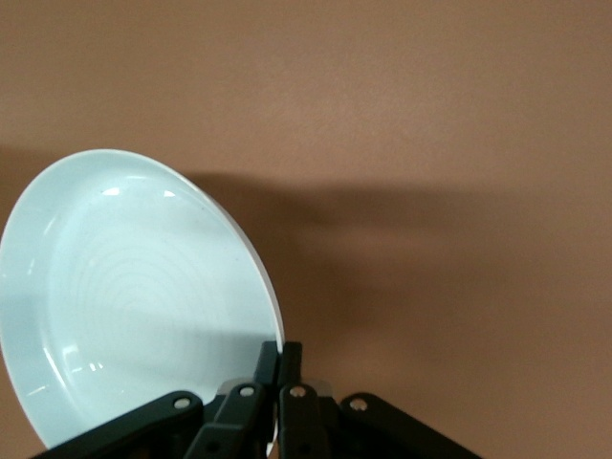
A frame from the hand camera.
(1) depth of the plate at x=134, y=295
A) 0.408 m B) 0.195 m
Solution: B)
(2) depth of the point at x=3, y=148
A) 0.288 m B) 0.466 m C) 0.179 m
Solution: A)
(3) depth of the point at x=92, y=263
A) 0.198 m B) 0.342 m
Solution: A)
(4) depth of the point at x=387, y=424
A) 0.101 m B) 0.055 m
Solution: A)
